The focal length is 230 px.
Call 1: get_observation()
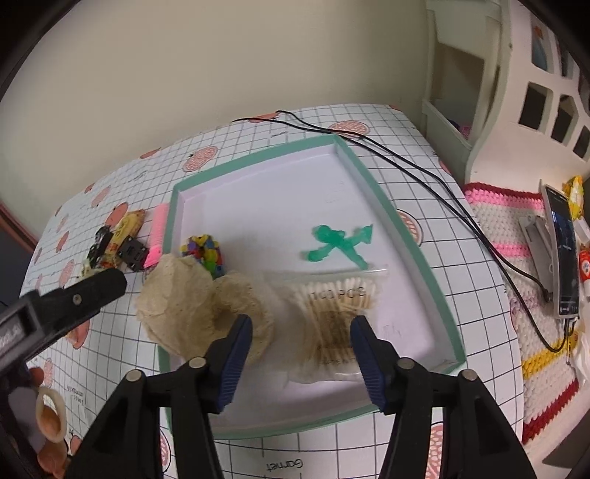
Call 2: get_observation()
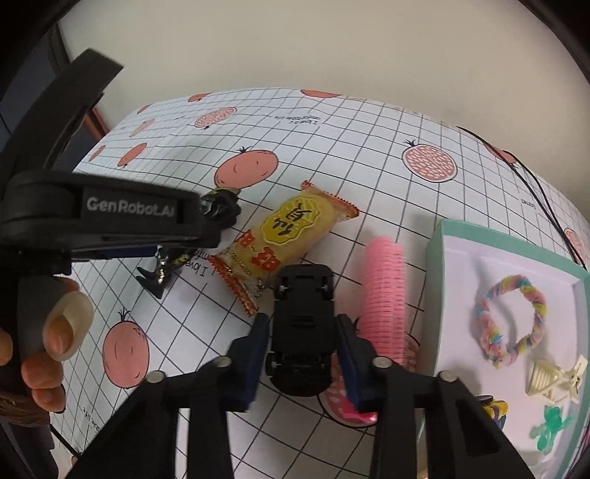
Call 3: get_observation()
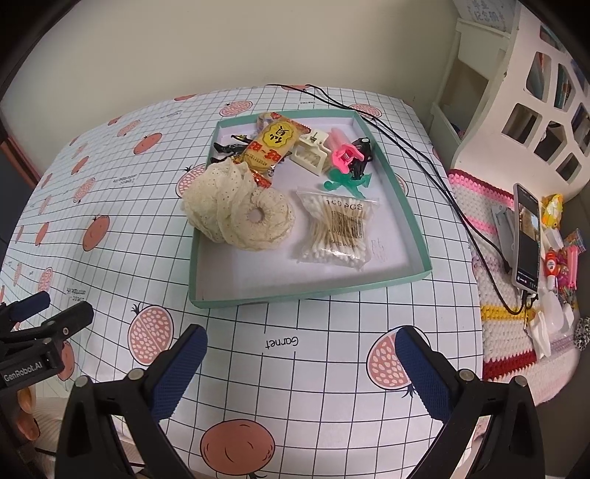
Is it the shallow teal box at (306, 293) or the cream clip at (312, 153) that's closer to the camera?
That would be the shallow teal box.
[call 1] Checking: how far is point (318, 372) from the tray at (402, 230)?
Best guess: 135 mm.
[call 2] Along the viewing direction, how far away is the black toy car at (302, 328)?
114 mm, roughly.
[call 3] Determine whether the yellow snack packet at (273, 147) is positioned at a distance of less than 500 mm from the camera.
Yes.
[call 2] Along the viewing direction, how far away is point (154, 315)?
156 mm.
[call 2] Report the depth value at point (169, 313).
Roughly 156 mm from the viewpoint.
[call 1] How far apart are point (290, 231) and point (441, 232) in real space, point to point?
Roughly 160 mm in a straight line.
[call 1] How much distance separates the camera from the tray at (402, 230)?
Around 184 mm.
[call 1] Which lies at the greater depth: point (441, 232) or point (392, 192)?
My answer is point (392, 192).
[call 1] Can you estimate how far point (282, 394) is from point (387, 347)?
approx 110 mm
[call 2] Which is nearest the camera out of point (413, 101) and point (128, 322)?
Point (128, 322).
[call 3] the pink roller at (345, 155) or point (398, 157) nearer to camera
The closer one is the pink roller at (345, 155).
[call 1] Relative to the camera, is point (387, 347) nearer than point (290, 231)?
Yes.
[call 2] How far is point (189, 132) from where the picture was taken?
Roughly 288 mm from the viewpoint.
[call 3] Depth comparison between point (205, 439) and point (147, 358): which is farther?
I think point (147, 358).
